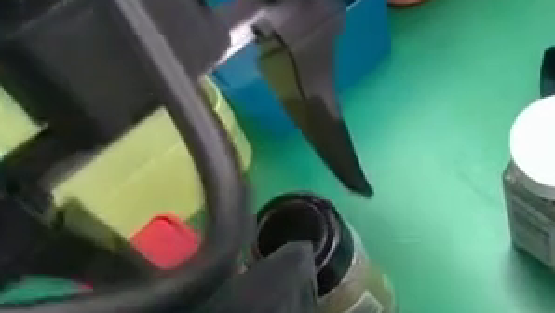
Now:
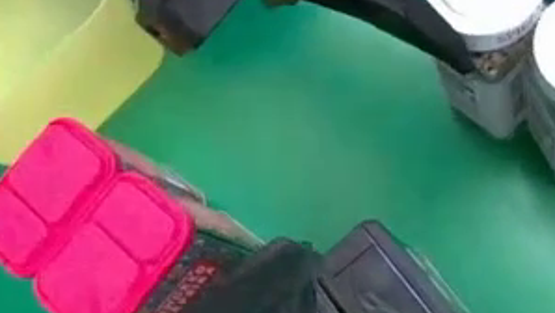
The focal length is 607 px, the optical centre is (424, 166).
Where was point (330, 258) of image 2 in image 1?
out of view
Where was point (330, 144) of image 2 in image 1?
[399, 261]
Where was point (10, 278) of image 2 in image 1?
out of view
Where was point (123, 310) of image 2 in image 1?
out of view
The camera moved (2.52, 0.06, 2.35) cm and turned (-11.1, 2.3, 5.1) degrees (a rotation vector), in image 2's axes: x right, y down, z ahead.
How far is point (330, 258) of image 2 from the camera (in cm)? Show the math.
Match in image 1: out of view, so can't triangulate
Estimated depth ≈ 23.3 cm
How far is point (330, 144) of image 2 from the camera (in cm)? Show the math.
Match in image 1: (399, 261)
Lens distortion: small
Without the rotation = (399, 261) rotated by (11.1, -2.3, -5.1) degrees = (378, 146)
Disparity in x = 378 - 330 = 48 px
Pixels from centre = 378 - 424 = -46 px
Depth = (focal length · move right - pixels from centre · move ahead) / disparity = (607 · 2.52 - (-46) · 2.35) / 48 = (1529.64 - (-108.1)) / 48 = 1637.74 / 48 = 34.1 cm
